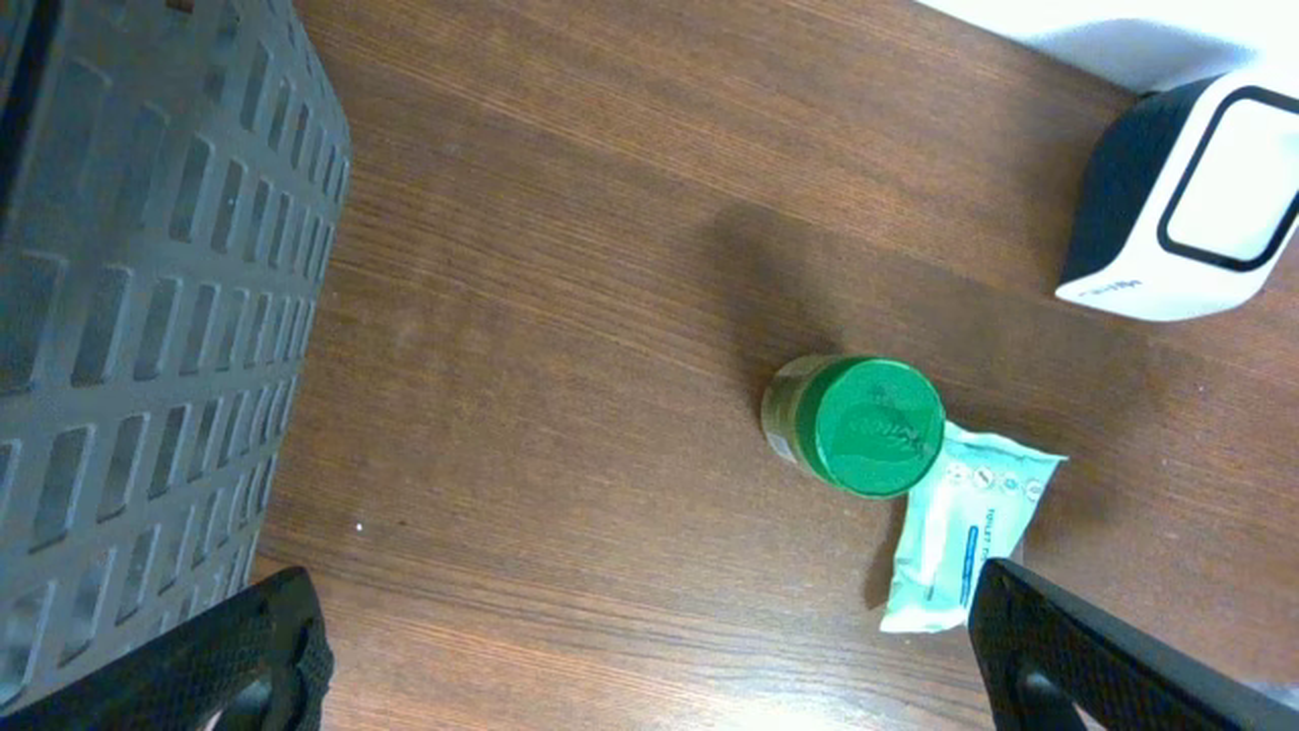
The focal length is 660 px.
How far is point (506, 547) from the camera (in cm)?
36.8
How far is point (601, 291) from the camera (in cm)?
37.3
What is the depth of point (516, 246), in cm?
36.6
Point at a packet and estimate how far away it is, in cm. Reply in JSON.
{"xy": [971, 504], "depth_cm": 38.4}
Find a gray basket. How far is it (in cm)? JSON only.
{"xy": [177, 145], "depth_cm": 16.1}
